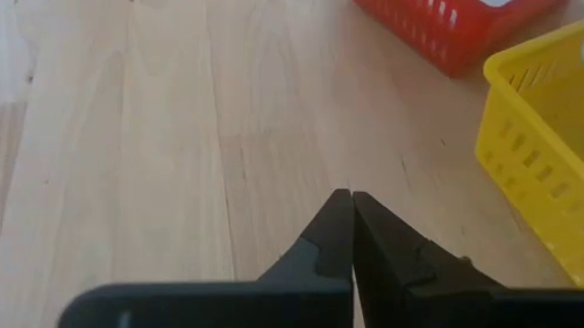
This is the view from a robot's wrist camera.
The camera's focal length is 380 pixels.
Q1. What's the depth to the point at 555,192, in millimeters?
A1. 125 mm

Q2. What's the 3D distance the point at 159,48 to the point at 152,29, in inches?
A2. 0.7 in

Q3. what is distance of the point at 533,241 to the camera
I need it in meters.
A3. 0.157 m

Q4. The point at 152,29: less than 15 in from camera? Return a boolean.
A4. true

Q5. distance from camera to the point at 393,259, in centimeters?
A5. 6.8 cm

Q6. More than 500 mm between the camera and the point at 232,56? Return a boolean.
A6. false

